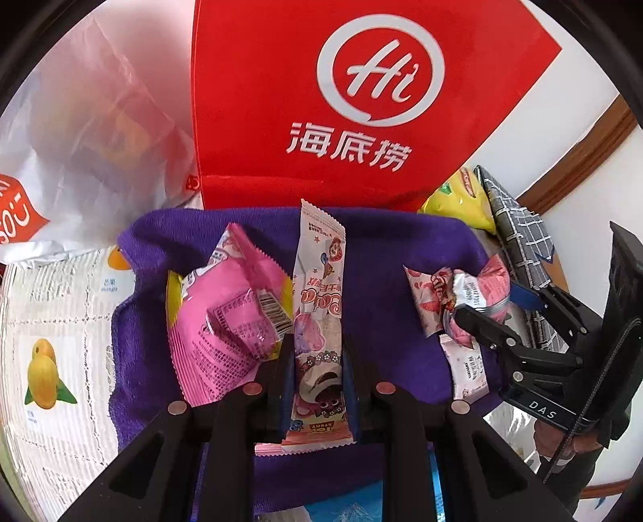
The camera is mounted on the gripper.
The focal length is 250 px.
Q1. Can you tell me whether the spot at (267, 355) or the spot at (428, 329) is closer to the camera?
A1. the spot at (267, 355)

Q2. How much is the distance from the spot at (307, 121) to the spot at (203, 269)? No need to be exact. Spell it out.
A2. eleven centimetres

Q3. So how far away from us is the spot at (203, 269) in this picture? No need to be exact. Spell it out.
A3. twelve centimetres

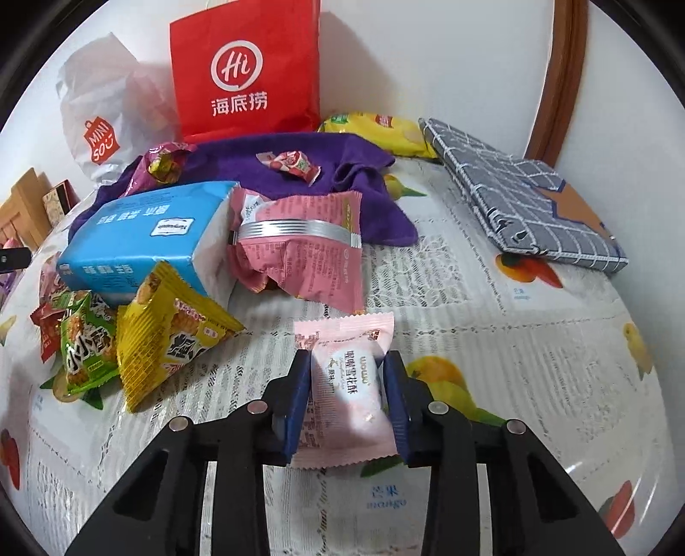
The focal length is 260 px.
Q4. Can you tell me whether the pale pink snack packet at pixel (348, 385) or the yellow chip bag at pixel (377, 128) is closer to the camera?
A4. the pale pink snack packet

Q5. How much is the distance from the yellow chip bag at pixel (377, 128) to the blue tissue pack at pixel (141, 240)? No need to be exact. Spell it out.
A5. thirty-six centimetres

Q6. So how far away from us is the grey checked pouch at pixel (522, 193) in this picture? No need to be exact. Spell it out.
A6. twenty-eight centimetres

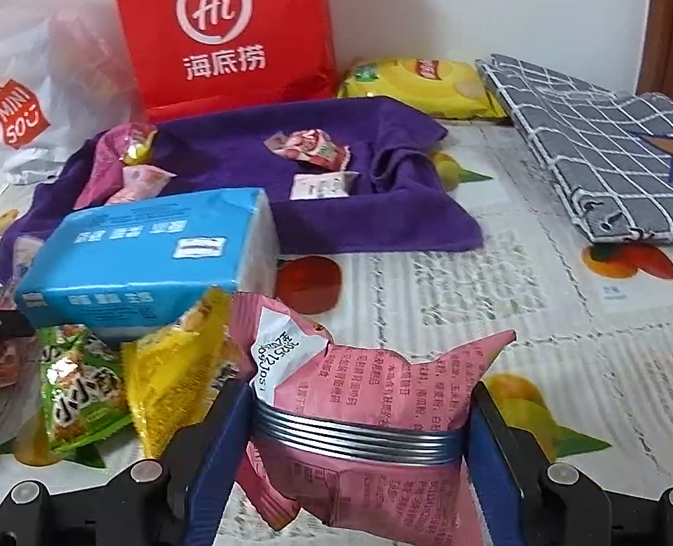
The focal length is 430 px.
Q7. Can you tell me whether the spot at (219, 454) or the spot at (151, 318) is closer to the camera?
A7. the spot at (219, 454)

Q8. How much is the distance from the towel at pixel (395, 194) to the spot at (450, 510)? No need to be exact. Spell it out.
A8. twenty-one centimetres

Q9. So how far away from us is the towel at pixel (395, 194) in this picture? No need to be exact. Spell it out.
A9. twenty-seven centimetres

